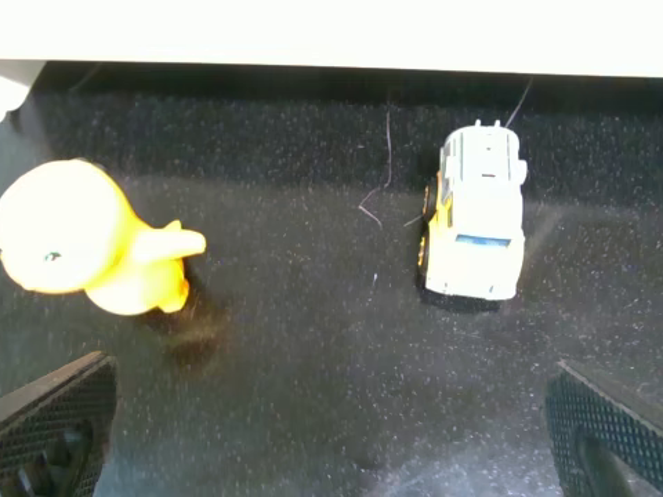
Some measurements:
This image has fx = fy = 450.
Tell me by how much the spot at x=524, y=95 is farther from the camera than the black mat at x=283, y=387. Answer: approximately 0.107 m
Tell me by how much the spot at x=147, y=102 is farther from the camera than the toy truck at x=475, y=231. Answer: approximately 0.163 m
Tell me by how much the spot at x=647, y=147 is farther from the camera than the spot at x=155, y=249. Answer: approximately 0.108 m
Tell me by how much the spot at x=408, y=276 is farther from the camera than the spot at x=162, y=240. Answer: approximately 0.062 m
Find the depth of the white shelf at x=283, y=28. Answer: approximately 0.295 m
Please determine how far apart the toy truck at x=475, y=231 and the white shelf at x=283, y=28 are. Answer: approximately 0.181 m
